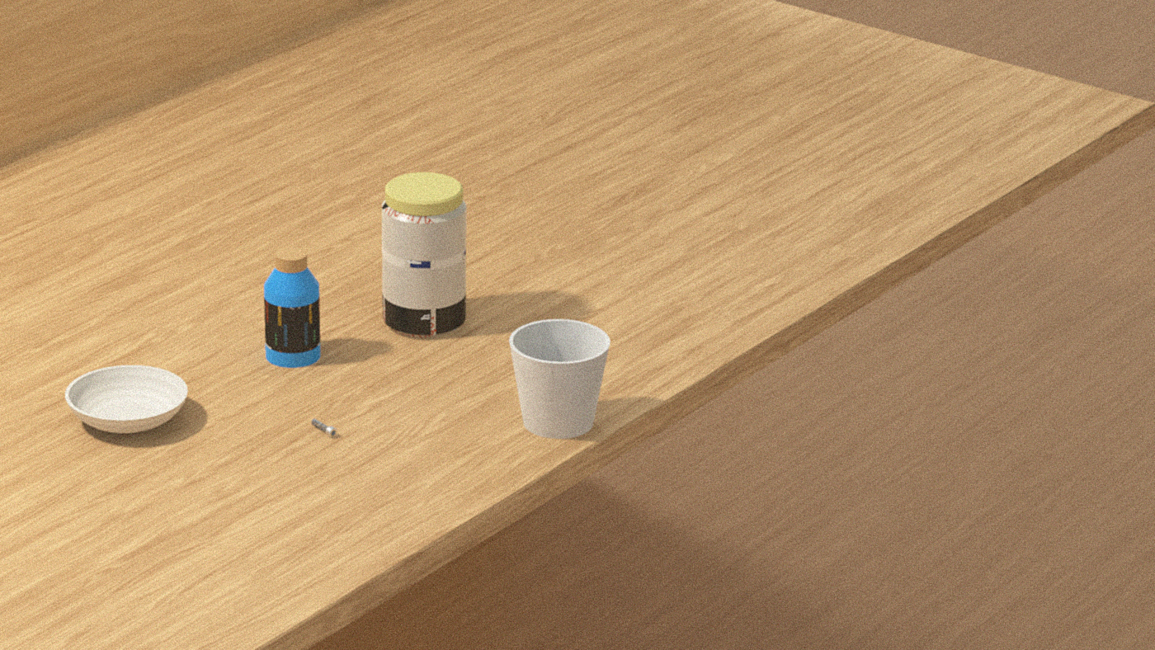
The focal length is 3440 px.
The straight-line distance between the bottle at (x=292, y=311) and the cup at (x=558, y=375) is 0.3 m.
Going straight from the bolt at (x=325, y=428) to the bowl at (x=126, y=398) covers 0.2 m.
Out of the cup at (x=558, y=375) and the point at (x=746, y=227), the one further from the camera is the point at (x=746, y=227).
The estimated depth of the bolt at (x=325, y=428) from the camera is 3.1 m.
